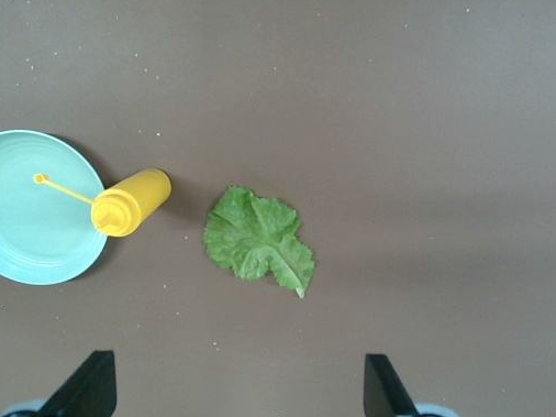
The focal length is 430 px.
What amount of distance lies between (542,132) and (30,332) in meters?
0.729

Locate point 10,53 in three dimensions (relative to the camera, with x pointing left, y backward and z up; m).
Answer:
(0.321, -0.502, 0.186)

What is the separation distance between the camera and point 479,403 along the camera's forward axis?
2.017ft

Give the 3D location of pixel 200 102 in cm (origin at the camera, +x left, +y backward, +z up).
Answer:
(9.4, -51.6, 12.8)

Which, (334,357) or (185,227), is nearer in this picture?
(185,227)

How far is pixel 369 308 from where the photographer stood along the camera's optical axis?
22.84 inches

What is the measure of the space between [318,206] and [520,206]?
0.260 m

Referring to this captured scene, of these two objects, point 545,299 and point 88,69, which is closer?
point 88,69

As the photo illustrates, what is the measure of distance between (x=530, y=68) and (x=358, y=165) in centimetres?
23.2

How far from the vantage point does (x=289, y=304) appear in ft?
1.898

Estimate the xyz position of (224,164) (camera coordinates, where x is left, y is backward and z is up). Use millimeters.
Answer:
(67, -534, 55)

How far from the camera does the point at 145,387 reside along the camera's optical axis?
1.997ft

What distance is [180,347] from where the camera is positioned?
1.947ft

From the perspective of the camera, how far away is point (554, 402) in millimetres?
614

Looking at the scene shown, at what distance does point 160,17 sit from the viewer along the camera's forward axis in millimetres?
493

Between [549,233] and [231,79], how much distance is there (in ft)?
1.489

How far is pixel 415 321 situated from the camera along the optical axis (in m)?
0.584

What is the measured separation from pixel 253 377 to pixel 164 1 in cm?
50.5

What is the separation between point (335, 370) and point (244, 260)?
0.696ft

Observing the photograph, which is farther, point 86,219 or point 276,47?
point 86,219

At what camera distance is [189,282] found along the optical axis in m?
0.571
